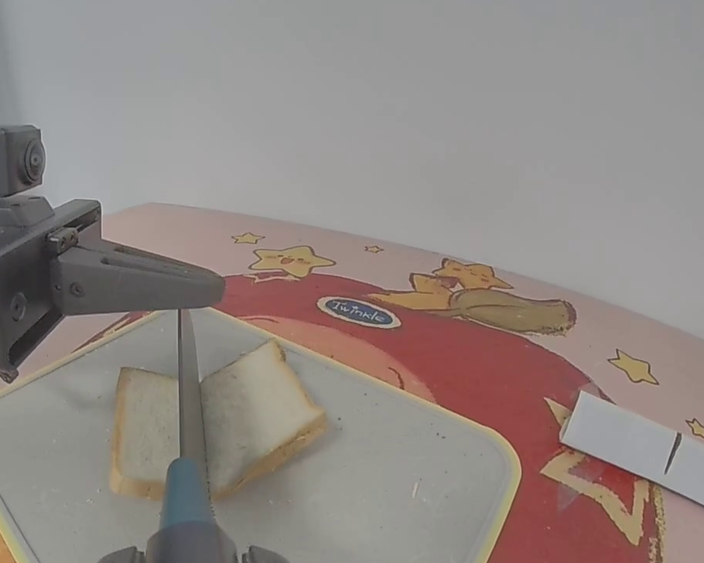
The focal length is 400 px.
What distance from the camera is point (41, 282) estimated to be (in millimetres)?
128

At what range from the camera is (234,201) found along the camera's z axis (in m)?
0.54

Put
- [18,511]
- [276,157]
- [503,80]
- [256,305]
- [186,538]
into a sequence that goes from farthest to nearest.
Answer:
[276,157] > [503,80] > [256,305] > [18,511] > [186,538]

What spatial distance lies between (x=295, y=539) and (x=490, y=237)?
1.173ft

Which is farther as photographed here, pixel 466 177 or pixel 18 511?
pixel 466 177

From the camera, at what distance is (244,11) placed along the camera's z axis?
436 millimetres

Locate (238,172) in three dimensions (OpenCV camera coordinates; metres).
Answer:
(-0.142, -0.148, 0.523)

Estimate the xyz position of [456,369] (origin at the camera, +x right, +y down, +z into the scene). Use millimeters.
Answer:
(67, 52, 259)

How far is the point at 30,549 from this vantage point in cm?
9.9

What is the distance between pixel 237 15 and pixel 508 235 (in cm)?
38.7

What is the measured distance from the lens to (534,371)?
0.880ft

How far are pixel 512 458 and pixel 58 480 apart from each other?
0.22 metres

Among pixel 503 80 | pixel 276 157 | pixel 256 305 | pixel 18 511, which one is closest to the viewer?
pixel 18 511

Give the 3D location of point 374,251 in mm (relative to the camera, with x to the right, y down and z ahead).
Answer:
(23, -31, 435)

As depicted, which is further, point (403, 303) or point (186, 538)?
point (403, 303)

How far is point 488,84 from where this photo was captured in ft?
1.24

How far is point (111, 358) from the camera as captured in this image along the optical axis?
0.721 feet

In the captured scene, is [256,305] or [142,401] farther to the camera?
[256,305]

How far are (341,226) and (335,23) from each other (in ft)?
0.73

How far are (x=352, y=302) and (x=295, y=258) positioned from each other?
0.10 metres

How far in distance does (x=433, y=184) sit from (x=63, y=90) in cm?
66.7

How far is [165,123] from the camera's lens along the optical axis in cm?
54.2

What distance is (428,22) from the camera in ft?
1.23
